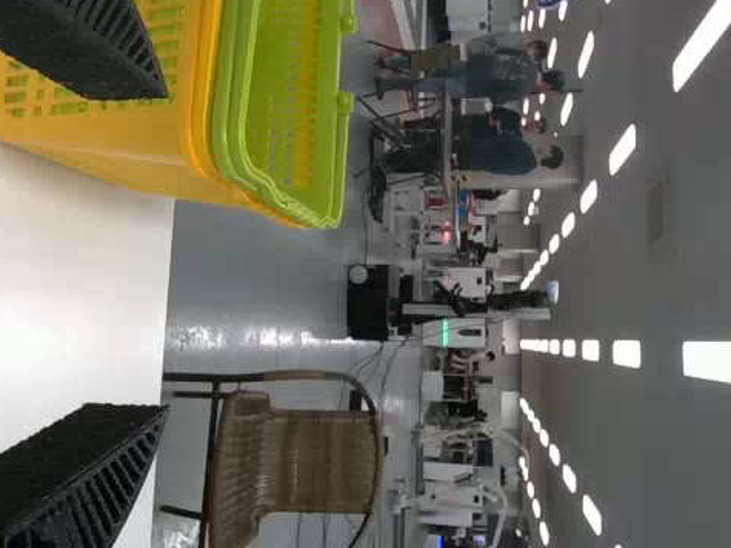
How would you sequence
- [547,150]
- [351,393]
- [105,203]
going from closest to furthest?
[105,203], [351,393], [547,150]

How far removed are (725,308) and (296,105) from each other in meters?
4.310

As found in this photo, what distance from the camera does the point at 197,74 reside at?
14.38 inches

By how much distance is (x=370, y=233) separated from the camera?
18.350 ft

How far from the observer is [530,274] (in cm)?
791.5

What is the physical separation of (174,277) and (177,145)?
6.089 ft

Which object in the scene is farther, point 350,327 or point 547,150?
point 547,150

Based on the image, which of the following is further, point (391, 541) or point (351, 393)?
point (391, 541)

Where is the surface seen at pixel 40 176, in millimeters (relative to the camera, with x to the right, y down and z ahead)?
(-271, -82, 507)

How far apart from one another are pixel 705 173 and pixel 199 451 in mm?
4040

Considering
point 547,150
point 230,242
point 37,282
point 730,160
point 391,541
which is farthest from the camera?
point 391,541

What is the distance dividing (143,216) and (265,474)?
54.72 inches

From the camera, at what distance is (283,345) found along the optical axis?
3284 millimetres

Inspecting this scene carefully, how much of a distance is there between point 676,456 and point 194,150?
218.69 inches

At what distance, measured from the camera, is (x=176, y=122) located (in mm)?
369

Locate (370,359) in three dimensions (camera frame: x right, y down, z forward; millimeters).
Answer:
(44, 768, 5522)

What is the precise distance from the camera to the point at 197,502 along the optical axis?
2.319m

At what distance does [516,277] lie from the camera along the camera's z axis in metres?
7.985

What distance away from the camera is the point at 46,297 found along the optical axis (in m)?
0.523

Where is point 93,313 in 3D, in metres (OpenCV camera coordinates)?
(-0.259, 0.037, 0.583)

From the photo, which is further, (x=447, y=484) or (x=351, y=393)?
(x=447, y=484)

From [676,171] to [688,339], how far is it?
1394mm

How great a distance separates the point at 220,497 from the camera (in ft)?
5.126
